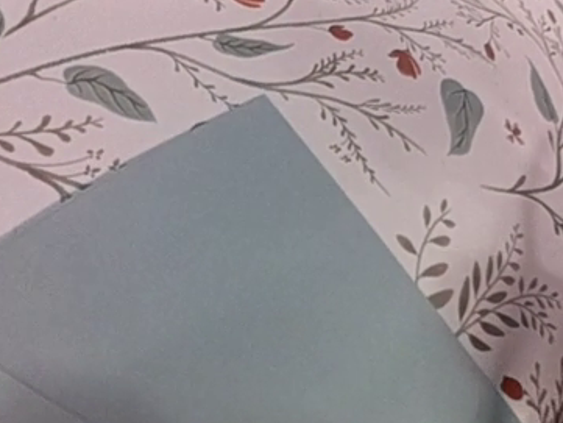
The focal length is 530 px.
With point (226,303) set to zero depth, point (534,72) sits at 9.7 cm.
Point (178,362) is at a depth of 9.7 cm.
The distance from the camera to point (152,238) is 10.5 cm.
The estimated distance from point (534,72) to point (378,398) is 16.2 cm.
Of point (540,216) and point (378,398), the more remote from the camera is point (540,216).
